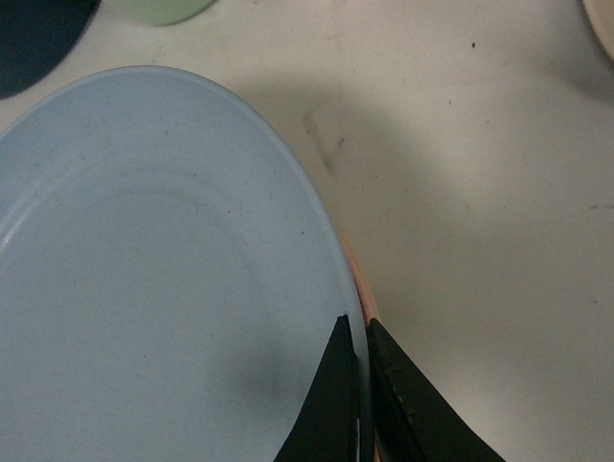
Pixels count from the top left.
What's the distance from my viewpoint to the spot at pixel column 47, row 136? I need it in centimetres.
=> 17.6 cm
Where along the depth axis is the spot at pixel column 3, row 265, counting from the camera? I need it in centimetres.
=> 18.8 cm
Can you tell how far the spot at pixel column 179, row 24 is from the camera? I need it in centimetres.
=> 27.4 cm
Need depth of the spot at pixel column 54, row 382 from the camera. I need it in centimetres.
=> 16.1 cm
